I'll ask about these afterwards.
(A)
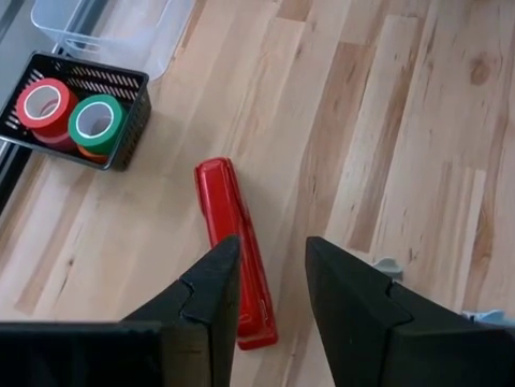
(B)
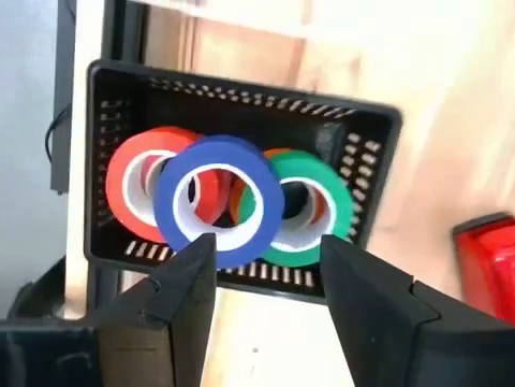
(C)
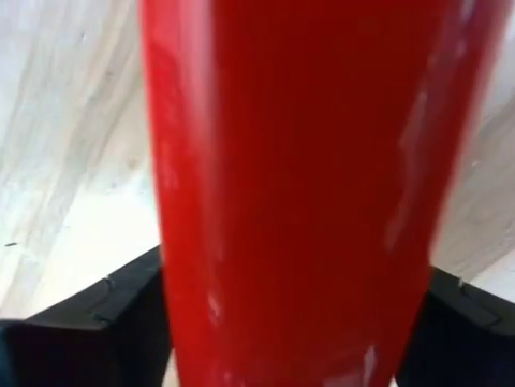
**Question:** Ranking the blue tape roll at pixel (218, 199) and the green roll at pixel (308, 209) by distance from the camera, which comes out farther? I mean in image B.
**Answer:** The green roll

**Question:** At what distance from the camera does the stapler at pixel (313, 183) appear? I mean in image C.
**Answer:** 2.0 in

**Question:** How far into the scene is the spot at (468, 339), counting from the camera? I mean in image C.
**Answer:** 2.4 in

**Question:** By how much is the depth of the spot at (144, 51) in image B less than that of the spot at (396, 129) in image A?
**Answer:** 6.6 in

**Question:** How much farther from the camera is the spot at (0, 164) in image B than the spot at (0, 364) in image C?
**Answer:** 44.0 in

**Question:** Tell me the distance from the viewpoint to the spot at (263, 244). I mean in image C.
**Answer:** 2.1 in

